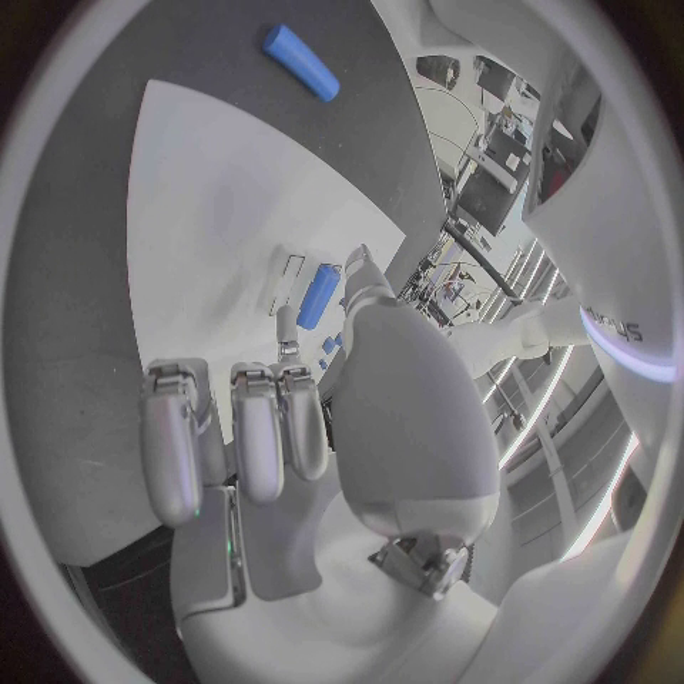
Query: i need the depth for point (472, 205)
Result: Depth: 98.4 cm.
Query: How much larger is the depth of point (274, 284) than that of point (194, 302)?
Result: Close to 5.5 cm.
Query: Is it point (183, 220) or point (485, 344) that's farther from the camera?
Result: The more distant is point (485, 344).
